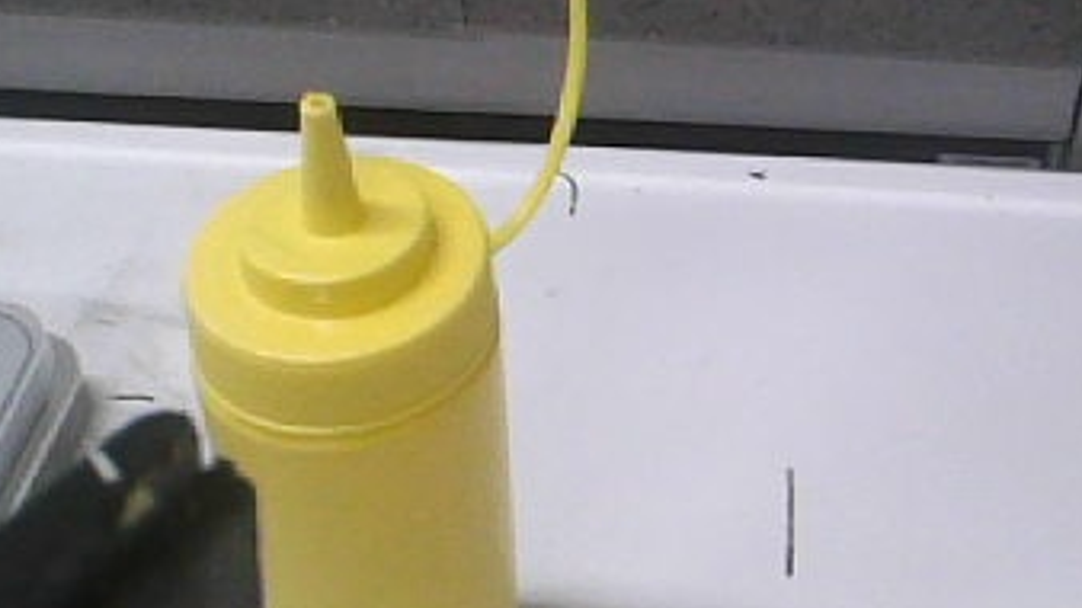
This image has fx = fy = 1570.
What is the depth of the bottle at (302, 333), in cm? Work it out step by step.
True size ≈ 6.1 cm
Edge pixels: (191, 319), (499, 359)
Apparent size = √((499 − 191)² + (359 − 319)²) = 311 px
Distance from the camera = focal length × true size / apparent size = 1570 × 6.1 / 311 = 30.8 cm
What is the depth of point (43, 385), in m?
0.459
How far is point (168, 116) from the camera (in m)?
0.604
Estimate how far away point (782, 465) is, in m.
0.480
